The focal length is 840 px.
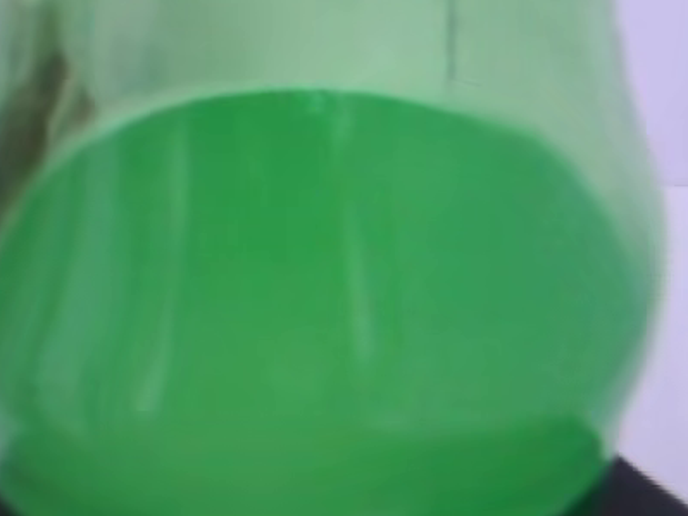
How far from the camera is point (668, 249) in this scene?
393mm

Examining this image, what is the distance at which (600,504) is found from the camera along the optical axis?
81mm

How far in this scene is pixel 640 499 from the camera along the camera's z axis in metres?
0.08

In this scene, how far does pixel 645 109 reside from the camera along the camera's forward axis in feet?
1.31

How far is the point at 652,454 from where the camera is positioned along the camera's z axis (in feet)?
1.03

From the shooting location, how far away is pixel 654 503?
82mm

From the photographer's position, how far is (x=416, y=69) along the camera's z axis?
389 mm

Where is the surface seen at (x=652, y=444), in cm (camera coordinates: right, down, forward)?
(11.3, 6.8, 31.8)

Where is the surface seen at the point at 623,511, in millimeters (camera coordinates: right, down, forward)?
(26, 23, 80)

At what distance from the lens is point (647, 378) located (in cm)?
34.0

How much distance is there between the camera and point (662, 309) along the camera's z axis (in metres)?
0.37
